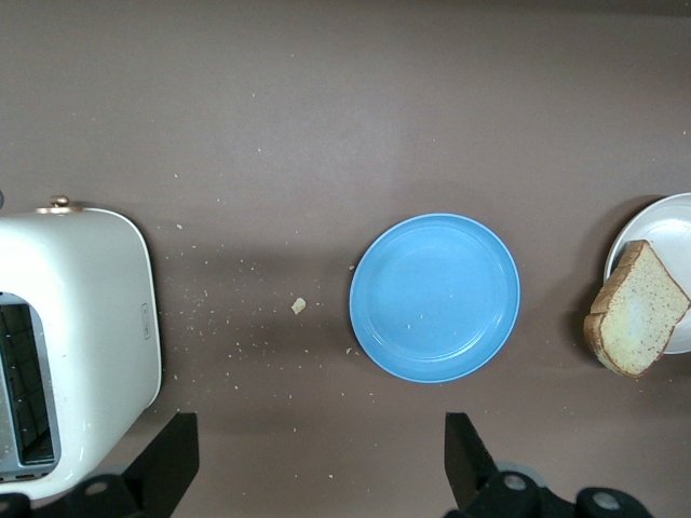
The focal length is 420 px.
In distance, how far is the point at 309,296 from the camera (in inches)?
19.02

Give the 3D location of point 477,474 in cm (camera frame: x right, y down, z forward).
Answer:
(3.5, 5.7, 11.3)

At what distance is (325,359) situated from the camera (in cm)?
49.8

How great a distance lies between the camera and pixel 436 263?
48.3 cm

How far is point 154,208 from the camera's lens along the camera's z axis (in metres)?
0.45

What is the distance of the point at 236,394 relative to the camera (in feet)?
1.62

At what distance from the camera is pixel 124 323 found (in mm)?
380

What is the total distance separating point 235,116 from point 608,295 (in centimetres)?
45.9

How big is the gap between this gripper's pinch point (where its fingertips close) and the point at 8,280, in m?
0.27

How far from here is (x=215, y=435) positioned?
50.0cm

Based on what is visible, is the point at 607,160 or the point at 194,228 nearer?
the point at 194,228

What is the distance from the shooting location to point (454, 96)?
1.514 ft

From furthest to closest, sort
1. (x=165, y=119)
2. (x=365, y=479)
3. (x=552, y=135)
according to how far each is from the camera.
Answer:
(x=365, y=479), (x=552, y=135), (x=165, y=119)

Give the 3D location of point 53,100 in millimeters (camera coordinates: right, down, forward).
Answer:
(-302, -167, 424)

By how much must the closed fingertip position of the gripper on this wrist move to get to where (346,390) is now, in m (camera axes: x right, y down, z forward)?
(0.007, 0.091, 0.342)

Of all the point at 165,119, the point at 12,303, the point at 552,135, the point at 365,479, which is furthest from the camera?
the point at 365,479

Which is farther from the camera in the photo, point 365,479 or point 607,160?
point 365,479

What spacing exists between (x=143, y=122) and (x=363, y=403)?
403 mm

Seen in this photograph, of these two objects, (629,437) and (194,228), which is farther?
(629,437)

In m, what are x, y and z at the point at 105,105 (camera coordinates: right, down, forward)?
(-0.253, -0.164, 0.429)

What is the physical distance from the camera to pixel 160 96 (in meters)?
0.43

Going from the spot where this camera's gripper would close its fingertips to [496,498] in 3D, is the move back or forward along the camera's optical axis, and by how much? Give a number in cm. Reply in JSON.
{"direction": "back", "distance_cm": 6.6}

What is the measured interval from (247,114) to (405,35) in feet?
0.62

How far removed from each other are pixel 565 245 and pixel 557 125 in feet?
0.46

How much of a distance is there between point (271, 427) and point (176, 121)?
1.203ft

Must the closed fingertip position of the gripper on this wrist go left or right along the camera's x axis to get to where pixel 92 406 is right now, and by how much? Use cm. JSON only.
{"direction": "left", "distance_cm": 19.2}

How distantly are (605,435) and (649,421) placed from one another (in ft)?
0.21
